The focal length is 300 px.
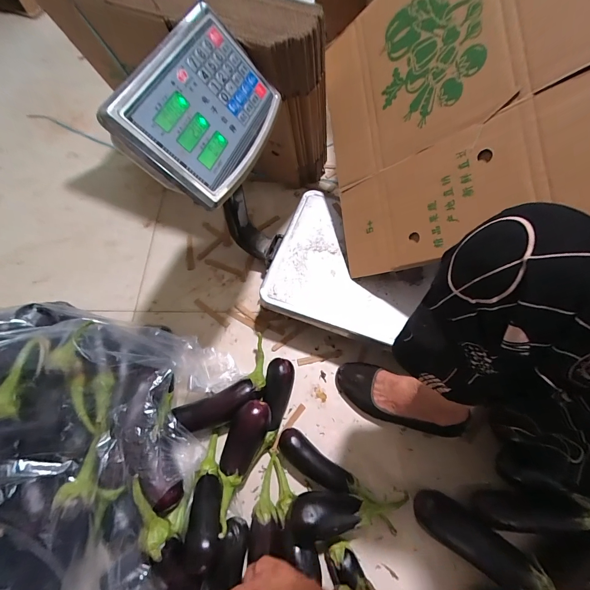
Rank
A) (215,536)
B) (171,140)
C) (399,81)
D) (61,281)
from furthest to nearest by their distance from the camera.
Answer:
(61,281) > (399,81) > (215,536) > (171,140)

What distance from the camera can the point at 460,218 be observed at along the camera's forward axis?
43.8 cm

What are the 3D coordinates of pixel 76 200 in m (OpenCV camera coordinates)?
(-0.556, -0.239, 0.767)

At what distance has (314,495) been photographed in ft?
1.50

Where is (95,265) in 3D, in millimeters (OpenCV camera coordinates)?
(-464, -69, 704)

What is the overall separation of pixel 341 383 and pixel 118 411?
0.37 m

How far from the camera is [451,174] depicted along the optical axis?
44.1cm

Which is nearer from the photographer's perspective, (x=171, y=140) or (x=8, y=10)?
(x=171, y=140)

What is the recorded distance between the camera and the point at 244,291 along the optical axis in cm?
67.4

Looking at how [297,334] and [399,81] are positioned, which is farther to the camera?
[297,334]

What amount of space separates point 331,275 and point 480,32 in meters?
0.41

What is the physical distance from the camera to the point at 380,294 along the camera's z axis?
57.5 cm

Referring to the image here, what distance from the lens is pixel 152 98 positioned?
34.9 cm

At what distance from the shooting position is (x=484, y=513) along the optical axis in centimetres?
48.0

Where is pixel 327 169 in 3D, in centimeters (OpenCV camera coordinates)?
(9.0, -34.3, 82.8)

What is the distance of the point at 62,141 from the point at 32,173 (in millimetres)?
123

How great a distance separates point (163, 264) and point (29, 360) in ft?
1.07

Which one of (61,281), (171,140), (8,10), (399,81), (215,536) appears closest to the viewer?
(171,140)

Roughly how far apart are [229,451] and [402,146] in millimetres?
572

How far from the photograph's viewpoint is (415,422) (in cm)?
53.5

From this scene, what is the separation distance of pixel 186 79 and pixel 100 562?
25.67 inches

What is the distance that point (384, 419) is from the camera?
554mm

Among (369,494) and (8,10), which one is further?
(8,10)
